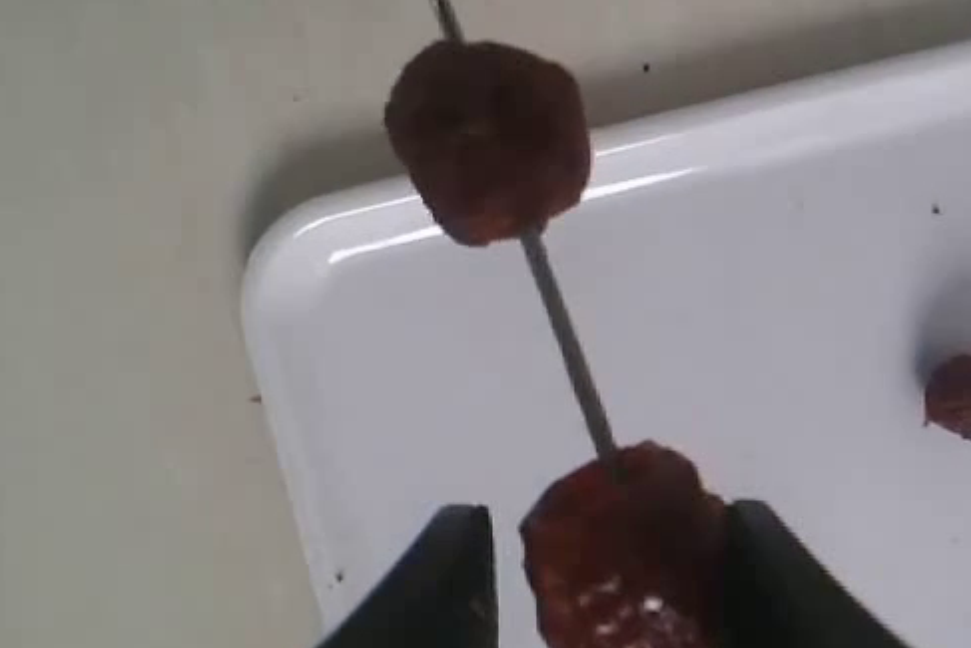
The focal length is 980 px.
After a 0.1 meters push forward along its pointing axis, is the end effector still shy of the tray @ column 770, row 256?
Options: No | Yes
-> Yes
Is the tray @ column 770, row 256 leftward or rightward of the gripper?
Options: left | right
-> right
